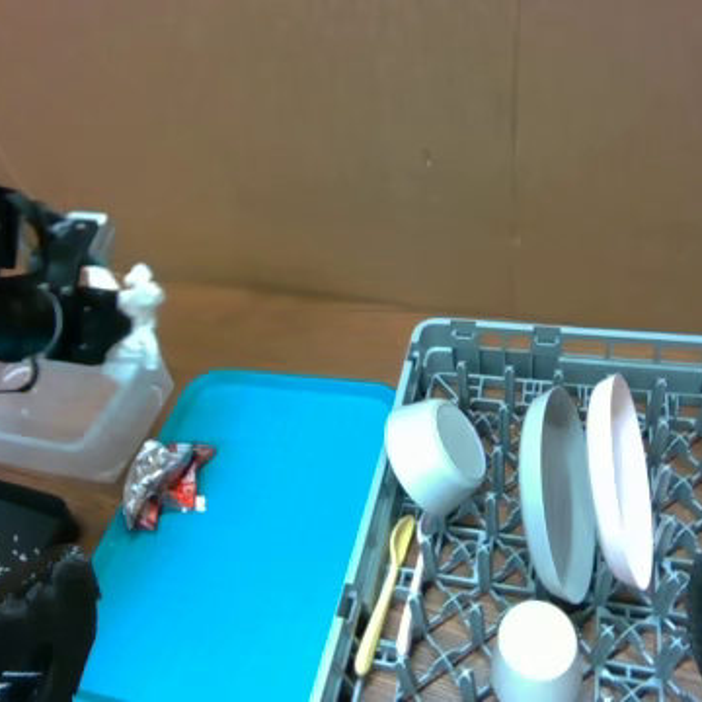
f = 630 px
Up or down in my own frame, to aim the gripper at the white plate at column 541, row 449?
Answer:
Down
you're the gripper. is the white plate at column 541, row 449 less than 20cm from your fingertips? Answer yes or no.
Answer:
No
